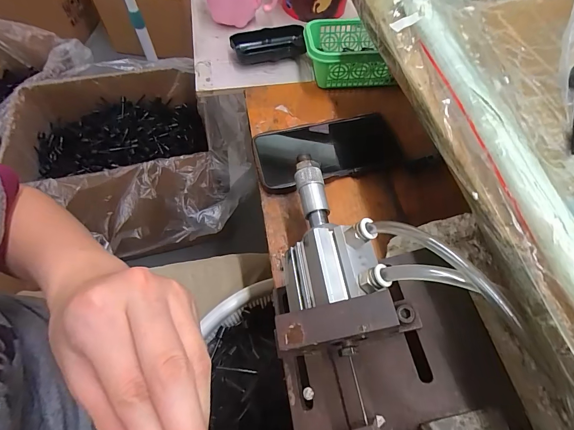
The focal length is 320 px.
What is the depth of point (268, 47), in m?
0.453
